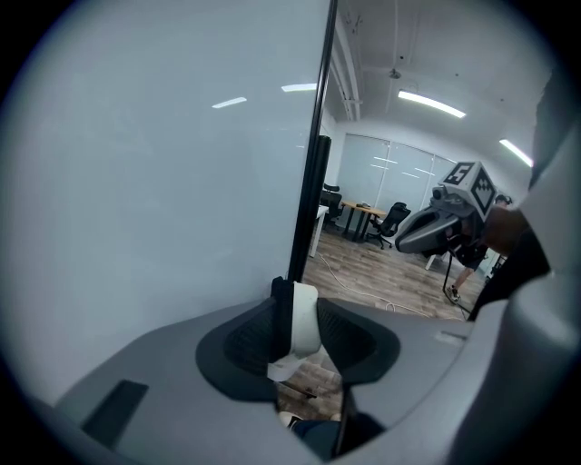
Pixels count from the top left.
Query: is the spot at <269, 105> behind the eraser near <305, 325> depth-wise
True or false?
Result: false
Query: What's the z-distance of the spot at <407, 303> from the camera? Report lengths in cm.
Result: about 136.2 cm
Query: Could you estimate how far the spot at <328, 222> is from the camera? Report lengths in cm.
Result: about 342.0 cm
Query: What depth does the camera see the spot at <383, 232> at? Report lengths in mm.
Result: about 2740 mm
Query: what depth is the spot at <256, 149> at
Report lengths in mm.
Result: about 71 mm
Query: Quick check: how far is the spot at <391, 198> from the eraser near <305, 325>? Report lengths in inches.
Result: about 150.1 in
